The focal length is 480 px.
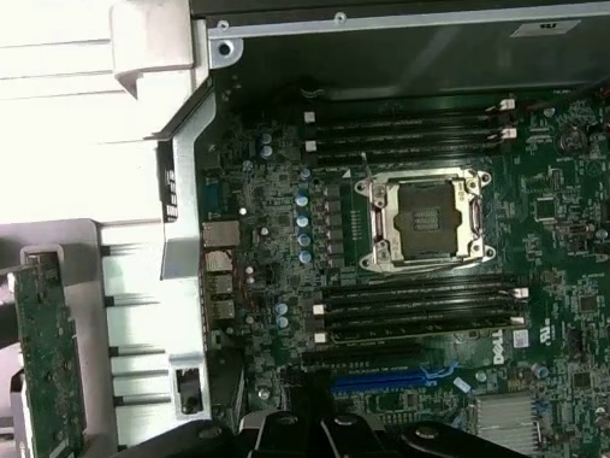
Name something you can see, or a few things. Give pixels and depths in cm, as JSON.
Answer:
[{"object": "processor socket", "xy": [426, 218], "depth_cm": 35.7}, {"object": "gpu", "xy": [47, 369], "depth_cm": 29.6}]

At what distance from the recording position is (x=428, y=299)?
35.6 cm

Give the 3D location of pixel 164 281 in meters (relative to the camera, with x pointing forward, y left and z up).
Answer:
(0.198, 0.060, -0.022)

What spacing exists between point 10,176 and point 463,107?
13.75 inches

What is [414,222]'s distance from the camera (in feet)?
1.169

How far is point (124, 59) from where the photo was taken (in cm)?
20.1

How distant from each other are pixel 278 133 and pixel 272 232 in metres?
0.073

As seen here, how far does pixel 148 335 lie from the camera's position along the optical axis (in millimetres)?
362

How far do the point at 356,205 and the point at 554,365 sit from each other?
0.195m

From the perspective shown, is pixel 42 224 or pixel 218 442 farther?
pixel 42 224

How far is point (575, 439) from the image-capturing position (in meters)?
0.366

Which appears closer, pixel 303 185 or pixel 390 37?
pixel 390 37

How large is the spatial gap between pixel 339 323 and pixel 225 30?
0.719 feet

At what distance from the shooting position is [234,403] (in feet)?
0.845

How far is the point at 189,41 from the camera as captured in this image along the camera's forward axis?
200 mm

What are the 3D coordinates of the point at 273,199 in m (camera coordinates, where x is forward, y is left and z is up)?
(0.351, 0.023, 0.022)

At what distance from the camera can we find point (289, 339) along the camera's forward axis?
35.2 cm

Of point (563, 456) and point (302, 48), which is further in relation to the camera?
point (563, 456)
